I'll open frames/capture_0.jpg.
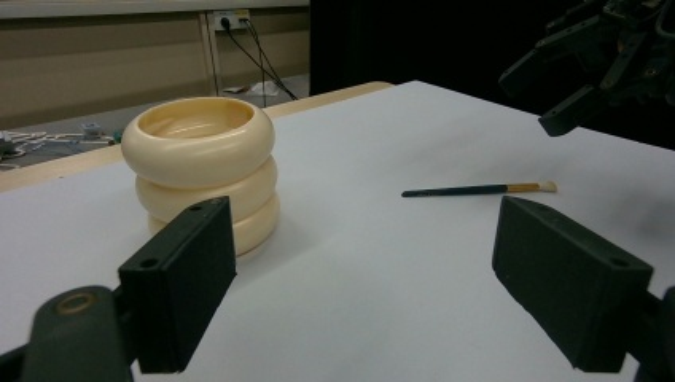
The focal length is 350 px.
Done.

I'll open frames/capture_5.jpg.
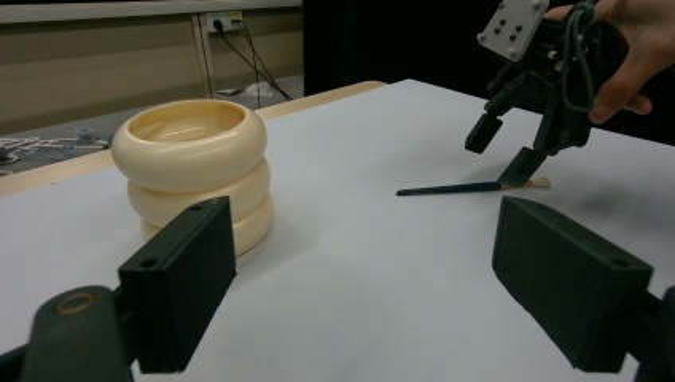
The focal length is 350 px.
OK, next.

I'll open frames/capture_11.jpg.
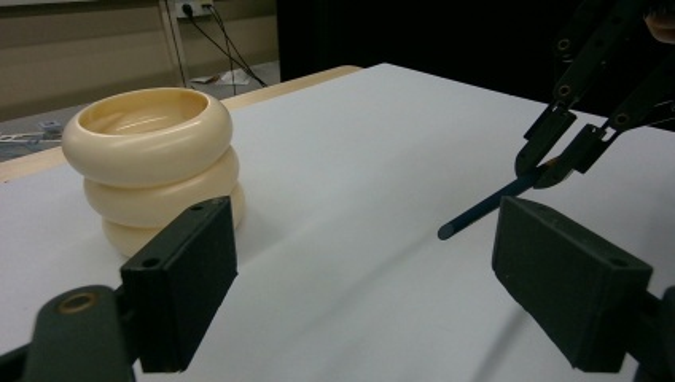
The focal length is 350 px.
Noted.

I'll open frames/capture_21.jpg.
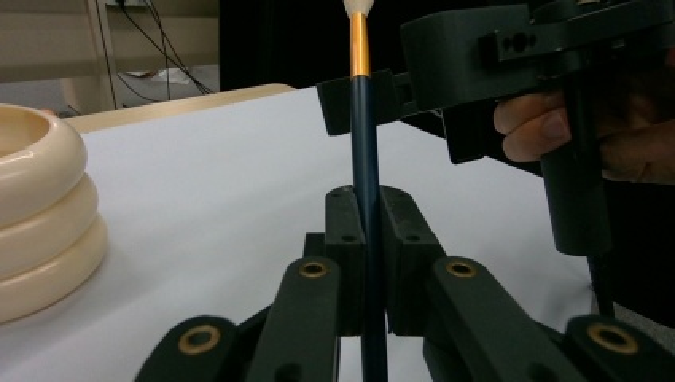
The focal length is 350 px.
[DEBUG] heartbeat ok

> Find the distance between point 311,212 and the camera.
340 mm
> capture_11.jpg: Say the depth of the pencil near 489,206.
172 mm
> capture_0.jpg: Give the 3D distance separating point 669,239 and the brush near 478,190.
165 mm
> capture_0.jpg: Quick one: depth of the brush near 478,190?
356 mm
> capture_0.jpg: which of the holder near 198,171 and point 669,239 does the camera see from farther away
point 669,239
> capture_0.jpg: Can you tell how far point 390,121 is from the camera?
523 mm
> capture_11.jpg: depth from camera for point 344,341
202 mm
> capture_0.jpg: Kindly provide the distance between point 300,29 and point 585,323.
1846 mm
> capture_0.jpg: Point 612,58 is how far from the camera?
288 mm
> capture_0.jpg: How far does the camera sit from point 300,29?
1702 mm
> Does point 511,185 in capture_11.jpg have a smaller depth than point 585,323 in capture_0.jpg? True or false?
false
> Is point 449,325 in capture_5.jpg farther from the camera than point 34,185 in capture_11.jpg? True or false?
false
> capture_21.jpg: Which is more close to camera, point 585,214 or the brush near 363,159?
the brush near 363,159
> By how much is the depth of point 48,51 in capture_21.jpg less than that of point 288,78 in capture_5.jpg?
575 mm
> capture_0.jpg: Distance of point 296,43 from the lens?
1731 mm
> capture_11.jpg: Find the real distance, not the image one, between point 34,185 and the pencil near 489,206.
393 mm
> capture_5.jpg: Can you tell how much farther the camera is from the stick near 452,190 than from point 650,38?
113 mm
